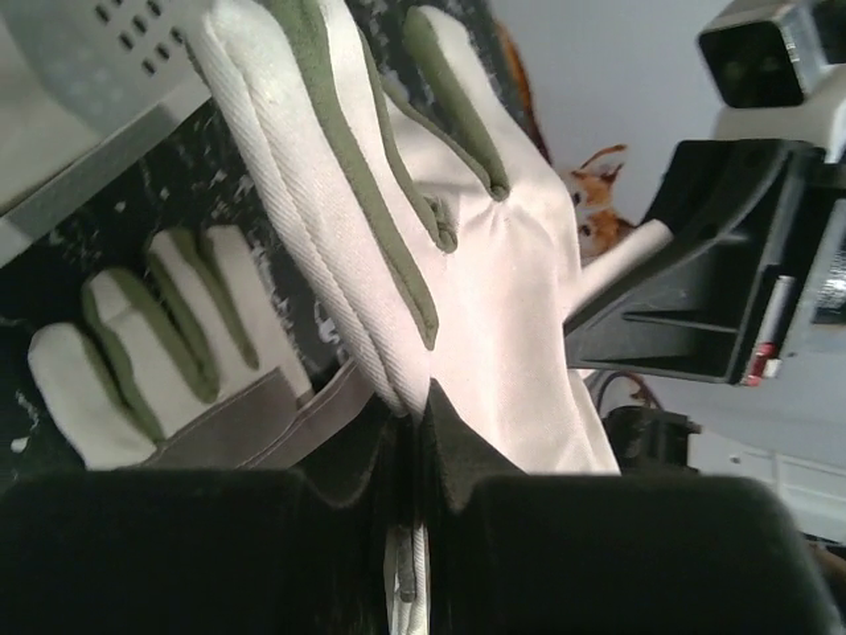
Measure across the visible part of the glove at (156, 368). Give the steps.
Actual span ≈ 13.3 cm
Edges: (52, 416), (275, 315)
Apparent span = sqrt((275 - 52)^2 + (416 - 315)^2) = 245 px
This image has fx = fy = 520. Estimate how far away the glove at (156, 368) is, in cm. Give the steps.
Distance = focal length * actual span / apparent span = 520 * 13.3 / 245 = 28.2 cm
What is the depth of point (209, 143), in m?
0.320
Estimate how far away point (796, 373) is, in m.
0.636
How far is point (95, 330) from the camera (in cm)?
24.8
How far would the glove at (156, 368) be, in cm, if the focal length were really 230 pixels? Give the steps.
Distance = focal length * actual span / apparent span = 230 * 13.3 / 245 = 12.5 cm
